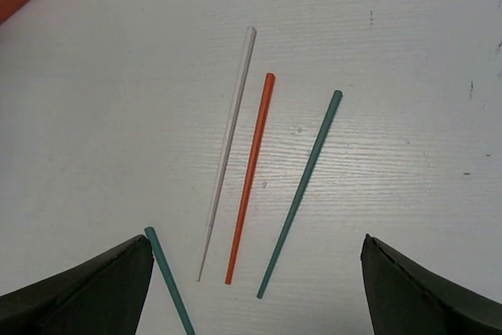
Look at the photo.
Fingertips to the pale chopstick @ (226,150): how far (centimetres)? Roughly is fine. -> Approximately 21 centimetres.
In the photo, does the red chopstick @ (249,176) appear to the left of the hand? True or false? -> True
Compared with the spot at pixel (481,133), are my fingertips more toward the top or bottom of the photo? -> The fingertips are closer to the bottom edge than the spot at pixel (481,133).
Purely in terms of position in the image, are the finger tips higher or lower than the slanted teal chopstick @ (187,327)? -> The finger tips are higher in the image.
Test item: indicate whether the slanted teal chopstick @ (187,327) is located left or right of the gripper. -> Looks like left.
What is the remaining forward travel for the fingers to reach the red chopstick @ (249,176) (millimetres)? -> That'd be 153 millimetres.
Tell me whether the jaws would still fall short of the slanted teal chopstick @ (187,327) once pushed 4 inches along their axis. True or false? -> False
